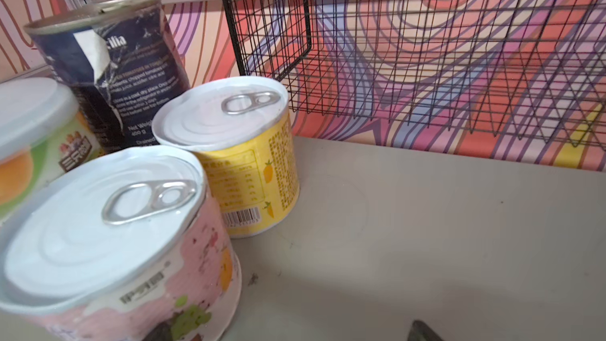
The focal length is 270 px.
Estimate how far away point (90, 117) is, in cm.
16.5
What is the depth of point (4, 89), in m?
0.133
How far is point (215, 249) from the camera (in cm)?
10.7
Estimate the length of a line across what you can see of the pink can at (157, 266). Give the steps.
Physical size ≈ 9.4 cm
Opposite edges: (33, 195), (234, 310)
Size in pixels = √((234 - 33)² + (310 - 195)²) = 232 px
